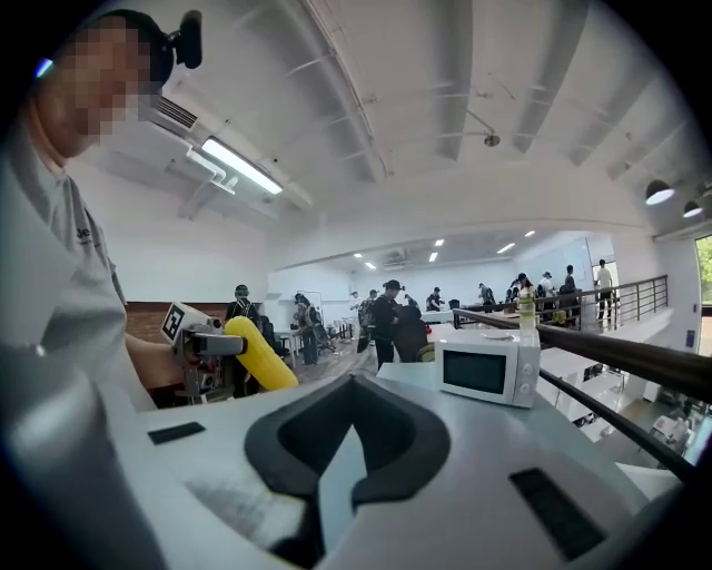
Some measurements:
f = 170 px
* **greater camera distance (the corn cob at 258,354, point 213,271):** point 213,271
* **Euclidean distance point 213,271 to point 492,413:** 12 ft
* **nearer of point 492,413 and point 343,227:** point 492,413
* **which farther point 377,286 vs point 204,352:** point 377,286
